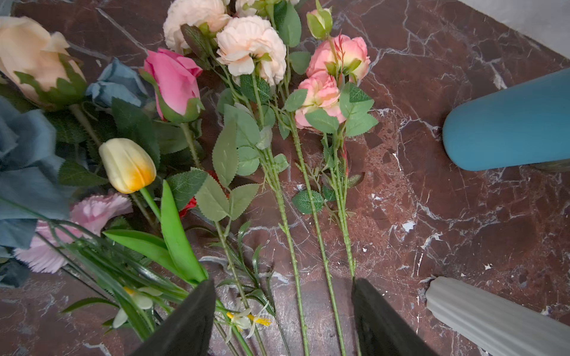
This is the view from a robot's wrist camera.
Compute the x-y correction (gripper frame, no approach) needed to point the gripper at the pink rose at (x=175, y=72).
0.092 m to the left and 0.086 m up.
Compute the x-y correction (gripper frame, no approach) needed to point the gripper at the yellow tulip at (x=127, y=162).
0.128 m to the left and 0.024 m up.
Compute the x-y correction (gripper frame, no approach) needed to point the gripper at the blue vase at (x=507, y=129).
0.265 m to the right and 0.029 m up.
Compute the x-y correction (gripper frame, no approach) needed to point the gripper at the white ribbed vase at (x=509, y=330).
0.233 m to the right and 0.136 m down.
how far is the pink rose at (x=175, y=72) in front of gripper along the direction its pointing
0.127 m.
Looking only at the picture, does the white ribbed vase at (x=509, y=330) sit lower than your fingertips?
Yes.
